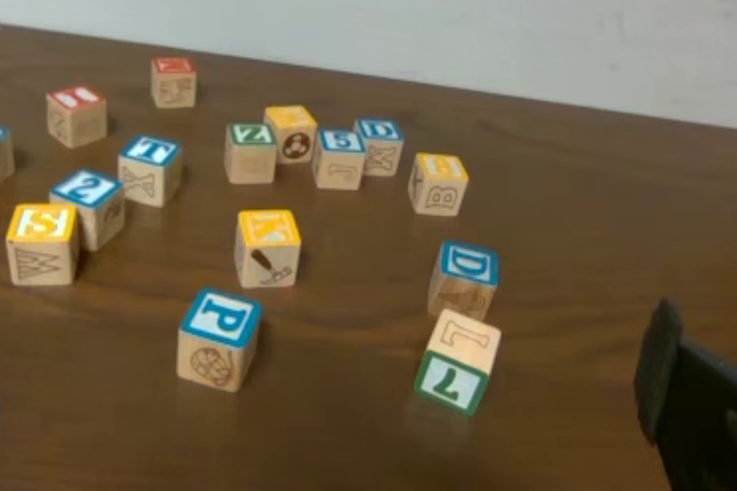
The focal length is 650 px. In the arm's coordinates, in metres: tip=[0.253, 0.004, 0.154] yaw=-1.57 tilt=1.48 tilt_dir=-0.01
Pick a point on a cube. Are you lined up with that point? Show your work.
Cube: pixel (224, 315)
Going straight down, the gripper lands: below the image
Gap right in the image: about -0.025 m
Gap up in the image: about 0.153 m
Image right, in the arm's axes = (cos(yaw), sin(yaw)) = (cos(-1.57), sin(-1.57)) = (0.001, -1.000)
Image up, in the arm's axes = (-sin(yaw), cos(yaw)) = (1.000, 0.001)
Move = gap right * image right + gap up * image up = -0.025 * (0.001, -1.000) + 0.153 * (1.000, 0.001) = (0.153, 0.025) m
New position = tip + move = (0.253, 0.004) + (0.153, 0.025) = (0.406, 0.029) m
Distance to move = sqrt(0.153^2 + 0.025^2) = 0.155 m
Lined up (within 0.02 m)? 0.155 >= 0.02, so no
